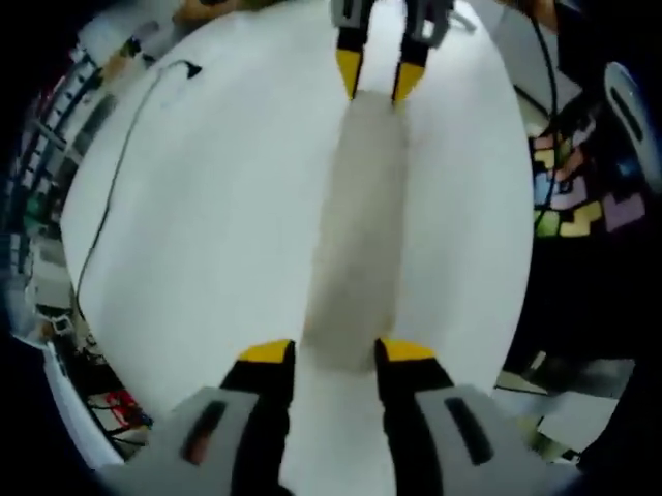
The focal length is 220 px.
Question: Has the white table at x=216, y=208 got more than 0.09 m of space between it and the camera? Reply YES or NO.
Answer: YES

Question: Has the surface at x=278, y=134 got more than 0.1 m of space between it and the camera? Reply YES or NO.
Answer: YES

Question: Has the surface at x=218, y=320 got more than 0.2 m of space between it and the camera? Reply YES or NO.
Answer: NO

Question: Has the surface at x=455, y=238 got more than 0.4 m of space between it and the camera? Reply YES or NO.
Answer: NO

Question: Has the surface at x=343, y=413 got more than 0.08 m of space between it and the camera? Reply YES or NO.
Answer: YES

